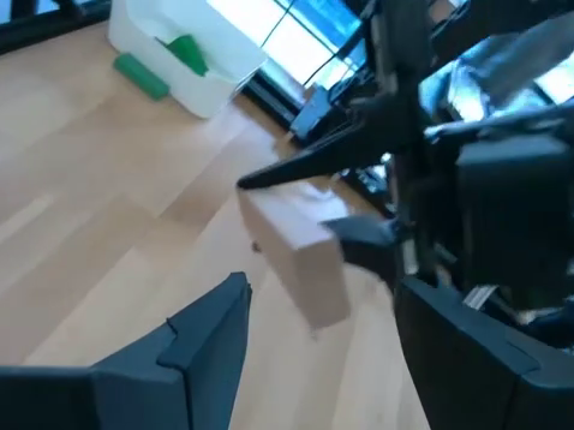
What's the hand-relative offset to the wood block near (298, 245) in millimeters? Answer: Left: 5 millimeters, up: 0 millimeters, forward: 29 millimeters.
